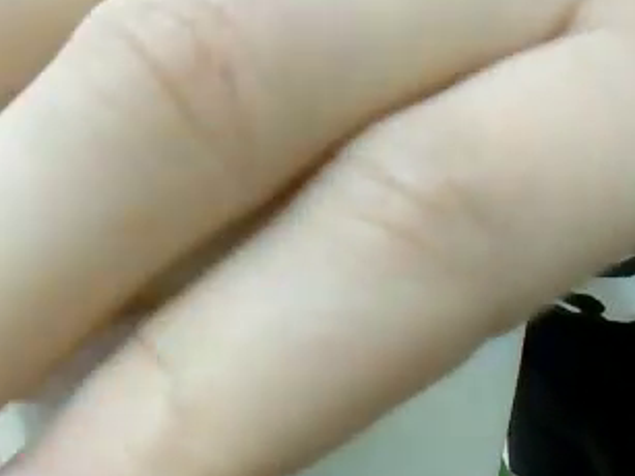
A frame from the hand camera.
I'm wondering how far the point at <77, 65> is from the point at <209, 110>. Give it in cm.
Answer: Looks like 1.4 cm.
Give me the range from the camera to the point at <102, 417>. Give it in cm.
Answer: Its depth is about 7.3 cm.
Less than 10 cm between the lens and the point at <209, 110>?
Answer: yep
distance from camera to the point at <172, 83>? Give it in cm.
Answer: Estimated at 6.9 cm.
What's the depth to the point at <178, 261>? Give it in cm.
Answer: It's about 8.1 cm away.
